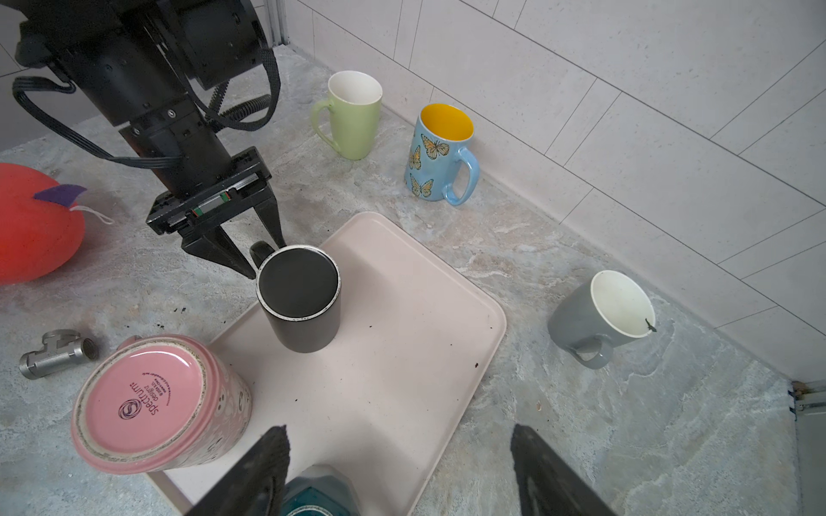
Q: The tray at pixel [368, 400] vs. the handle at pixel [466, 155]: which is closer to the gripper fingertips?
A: The tray
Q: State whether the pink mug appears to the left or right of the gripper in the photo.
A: Left
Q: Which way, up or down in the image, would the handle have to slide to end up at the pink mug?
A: Down
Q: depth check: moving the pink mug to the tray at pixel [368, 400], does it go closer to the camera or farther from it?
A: Farther
